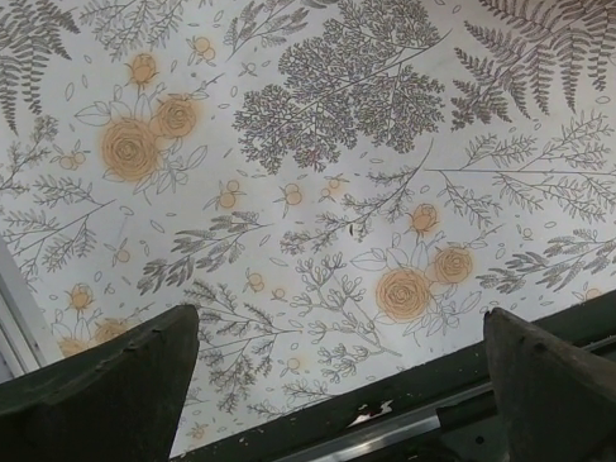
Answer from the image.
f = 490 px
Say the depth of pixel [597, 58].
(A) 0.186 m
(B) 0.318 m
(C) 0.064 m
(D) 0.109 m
(B)
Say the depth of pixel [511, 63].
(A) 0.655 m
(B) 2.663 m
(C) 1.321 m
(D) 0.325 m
(D)
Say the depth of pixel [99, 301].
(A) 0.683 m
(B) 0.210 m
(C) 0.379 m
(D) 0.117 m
(C)
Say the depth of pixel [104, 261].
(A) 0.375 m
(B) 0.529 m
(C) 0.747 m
(A)
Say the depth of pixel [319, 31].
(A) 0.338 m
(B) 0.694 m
(A)
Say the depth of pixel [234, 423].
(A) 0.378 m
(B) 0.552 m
(A)
